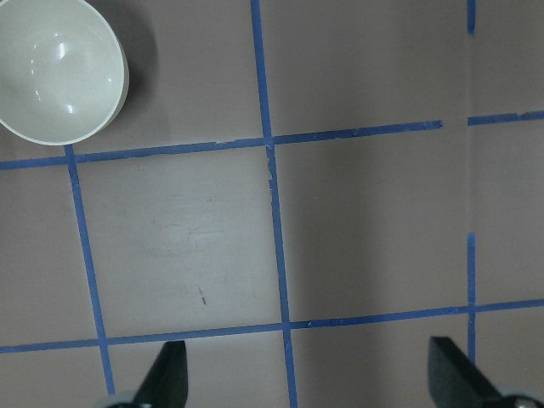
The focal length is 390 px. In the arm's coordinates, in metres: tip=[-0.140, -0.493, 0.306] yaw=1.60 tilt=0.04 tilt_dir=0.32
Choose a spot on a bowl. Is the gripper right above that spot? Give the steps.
Bowl: pixel (63, 61)
Where the gripper would land: (283, 212)
Offset right in the picture ~ -0.247 m
Offset up in the picture ~ 0.182 m
Picture right, in the arm's axes = (cos(yaw), sin(yaw)) = (cos(1.60), sin(1.60)) = (-0.029, 1.000)
Picture up, in the arm's axes = (-sin(yaw), cos(yaw)) = (-1.000, -0.029)
Move = offset right * picture right + offset up * picture up = -0.247 * (-0.029, 1.000) + 0.182 * (-1.000, -0.029) = (-0.175, -0.252) m
Goal = tip + move = (-0.140, -0.493) + (-0.175, -0.252) = (-0.315, -0.745) m
Length of the move = sqrt((-0.175)**2 + (-0.252)**2) = 0.307 m
Lined up (within 0.02 m)? 0.307 >= 0.02, so no
